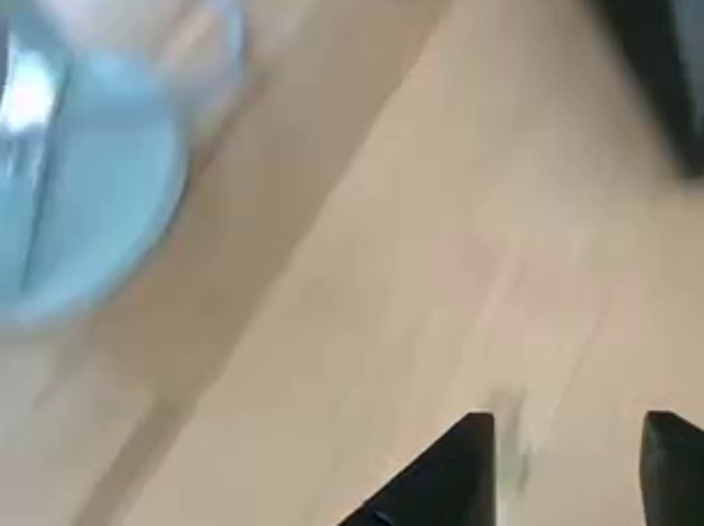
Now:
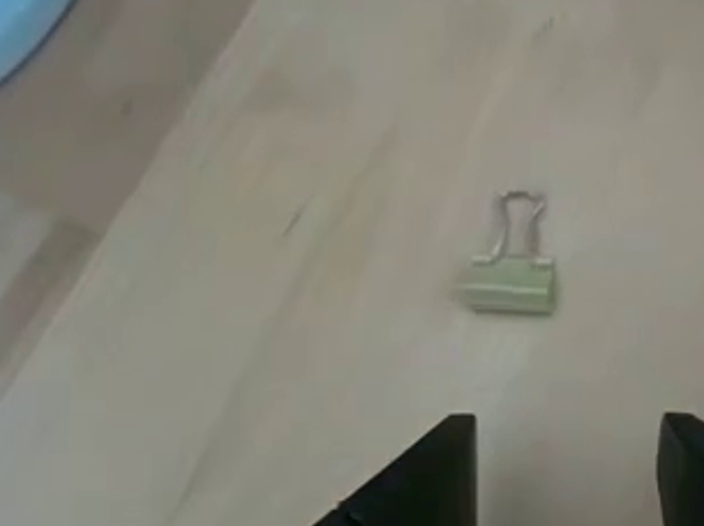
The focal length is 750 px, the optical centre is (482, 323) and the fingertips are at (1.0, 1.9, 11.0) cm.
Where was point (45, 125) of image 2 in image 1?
[152, 318]
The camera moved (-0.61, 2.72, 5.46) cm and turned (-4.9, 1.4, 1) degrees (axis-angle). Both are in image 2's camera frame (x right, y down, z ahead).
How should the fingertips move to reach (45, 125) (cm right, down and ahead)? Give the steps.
Same point in image 1: (152, 318)
Lens distortion: small
With the camera's turn undone = (152, 318) rotated by (4.9, -1.4, -1) degrees = (128, 259)
Disparity in y = 259 − 125 = 134 px
Pixels from centre = 259 − 323 = -64 px
Depth = (focal length × move down − pixels from centre × move ahead) ÷ disparity = (750 × 2.72 − (-64) × 5.46) ÷ 134 = (2040 − (-349.44)) ÷ 134 = 2389.44 ÷ 134 = 17.8 cm
Right of the camera = (x − centre x) × depth ÷ focal length = (45 − 482) × 17.8 ÷ 750 = -10.4 cm
Down from the camera = (y − centre y) × depth ÷ focal length = (125 − 323) × 17.8 ÷ 750 = -4.7 cm
Offset = (right, down, depth) − fingertips = (-10.4, -4.7, 17.8) − (1.0, 1.9, 11.0) = (-11.4, -6.6, 6.8) cm
Between the fingers? no
